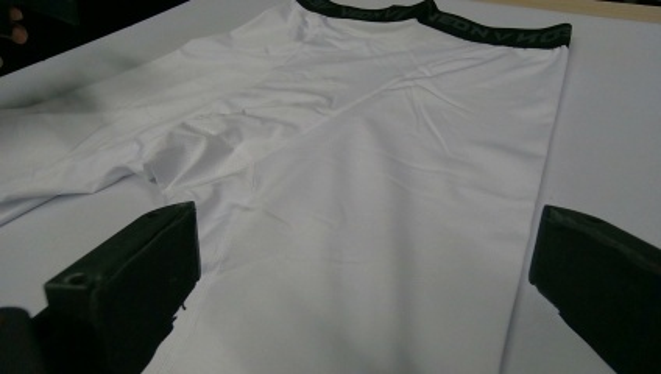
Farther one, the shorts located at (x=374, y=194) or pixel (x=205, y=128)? Pixel (x=205, y=128).
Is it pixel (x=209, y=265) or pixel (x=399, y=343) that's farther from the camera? Pixel (x=209, y=265).
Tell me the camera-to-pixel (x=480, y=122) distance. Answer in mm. Around 238 mm.
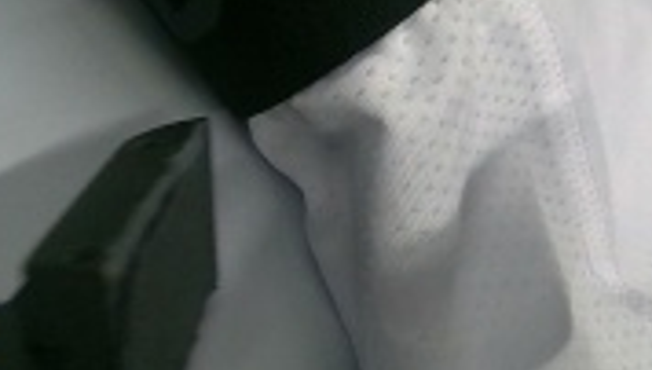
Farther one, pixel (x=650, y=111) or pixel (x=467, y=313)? Pixel (x=650, y=111).
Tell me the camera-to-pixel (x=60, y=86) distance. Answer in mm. Around 109 mm.
